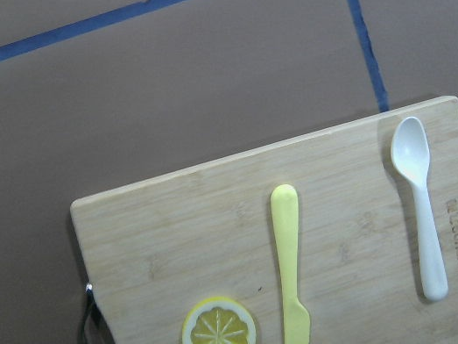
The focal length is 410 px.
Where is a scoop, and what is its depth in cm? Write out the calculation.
Position in the image: (408, 150)
Opposite edges: (403, 120), (439, 299)
Size in the image = sqrt((439 - 403)^2 + (299 - 120)^2) = 183 px
Physical size: about 15.2 cm
Depth = focal length * physical size / size in the image = 410 * 15.2 / 183 = 34.1 cm
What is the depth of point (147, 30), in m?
0.32
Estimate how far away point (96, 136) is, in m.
0.32
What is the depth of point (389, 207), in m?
0.33
